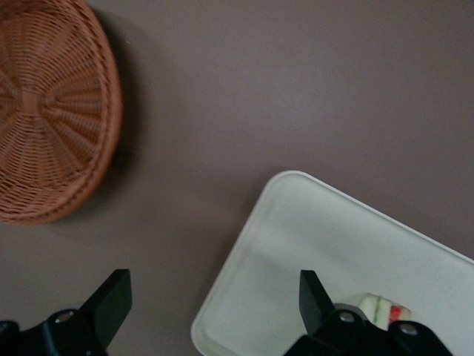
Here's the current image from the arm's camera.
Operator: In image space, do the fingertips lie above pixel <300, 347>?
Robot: yes
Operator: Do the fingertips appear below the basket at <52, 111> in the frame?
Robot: yes
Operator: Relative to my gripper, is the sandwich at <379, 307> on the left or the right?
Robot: right
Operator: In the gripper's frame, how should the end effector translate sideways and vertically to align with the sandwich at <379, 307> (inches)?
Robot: right by 6.7, then down by 4.4
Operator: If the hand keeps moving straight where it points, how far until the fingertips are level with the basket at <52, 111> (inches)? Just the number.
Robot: 8.5
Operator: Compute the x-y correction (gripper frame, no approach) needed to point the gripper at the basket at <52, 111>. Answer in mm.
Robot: left by 222, then up by 106
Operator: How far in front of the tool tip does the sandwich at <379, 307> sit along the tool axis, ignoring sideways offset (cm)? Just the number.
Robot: 13.9
